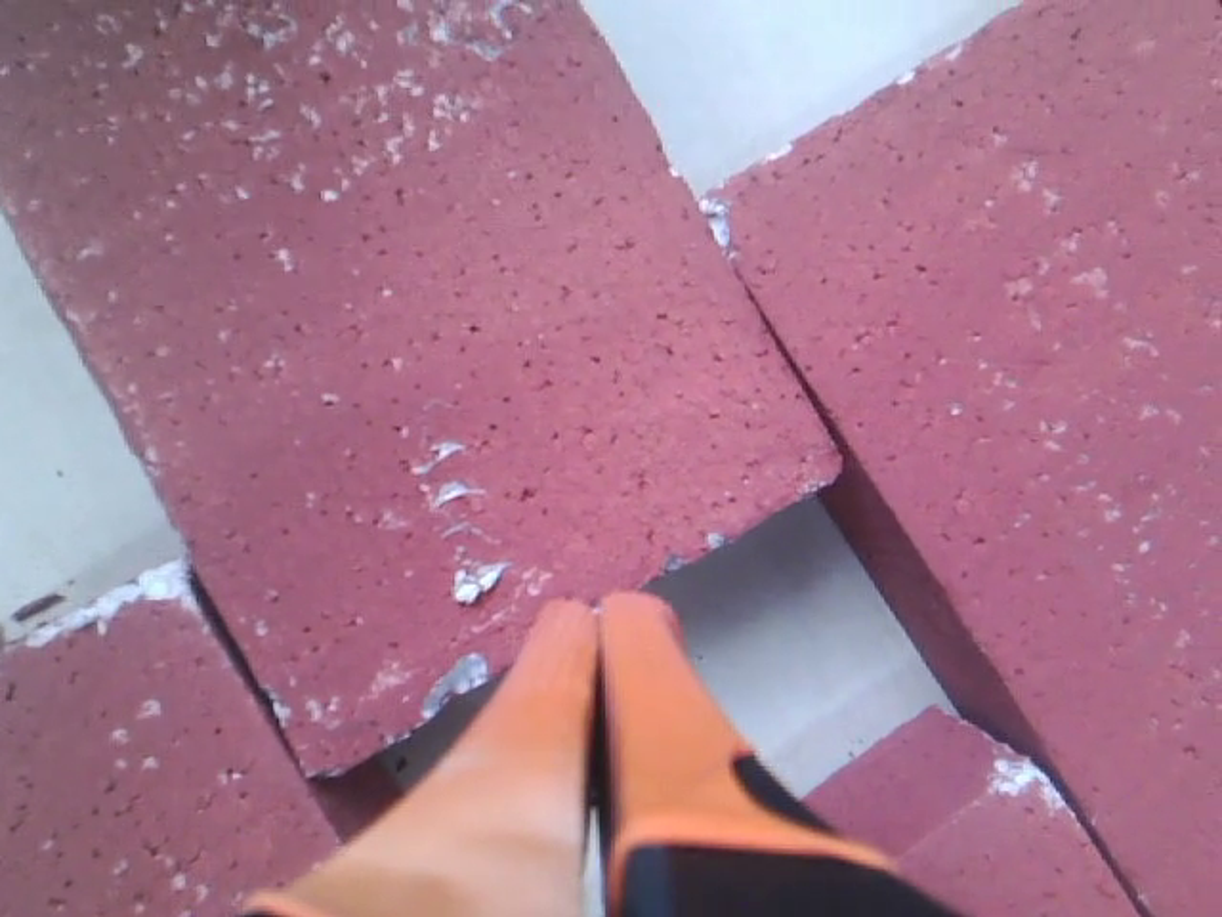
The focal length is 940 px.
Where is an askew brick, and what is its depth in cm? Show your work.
Position in the image: (413, 325)
Opposite edges: (121, 417), (646, 119)
Size in pixels = √((646 - 121)² + (417 - 119)²) = 604 px
Physical size ≈ 11.7 cm
Depth = focal length × physical size / size in pixels = 940 × 11.7 / 604 = 18.2 cm
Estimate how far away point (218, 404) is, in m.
0.18
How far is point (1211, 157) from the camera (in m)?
0.20
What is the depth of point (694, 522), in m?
0.19
